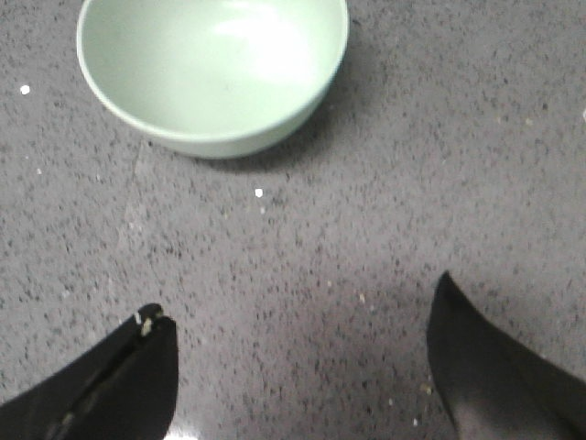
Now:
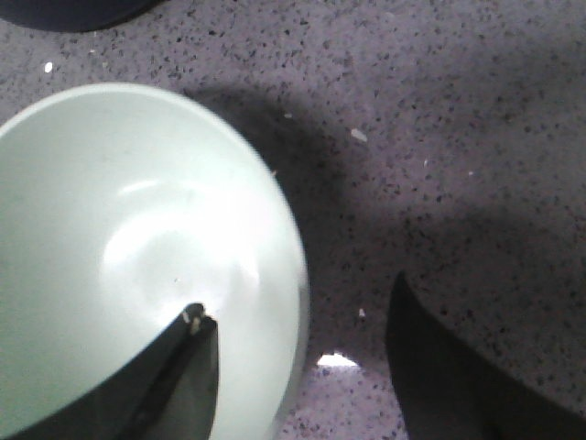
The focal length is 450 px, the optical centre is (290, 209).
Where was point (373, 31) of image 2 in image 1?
out of view
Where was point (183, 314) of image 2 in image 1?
on the gripper
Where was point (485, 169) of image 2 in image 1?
[431, 48]
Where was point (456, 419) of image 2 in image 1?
on the gripper
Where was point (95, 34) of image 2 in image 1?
out of view
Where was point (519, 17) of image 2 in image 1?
out of view
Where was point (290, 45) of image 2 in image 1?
out of view
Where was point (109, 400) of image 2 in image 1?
on the gripper
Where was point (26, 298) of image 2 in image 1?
[130, 62]
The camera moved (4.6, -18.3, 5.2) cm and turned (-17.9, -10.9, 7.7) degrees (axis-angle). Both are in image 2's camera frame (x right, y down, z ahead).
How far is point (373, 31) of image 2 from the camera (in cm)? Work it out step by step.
In image 1: out of view, so can't triangulate
Estimated depth ≈ 18.3 cm
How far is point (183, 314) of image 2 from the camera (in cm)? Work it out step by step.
In image 1: it moves with the camera, so can't triangulate
Estimated depth ≈ 10.4 cm
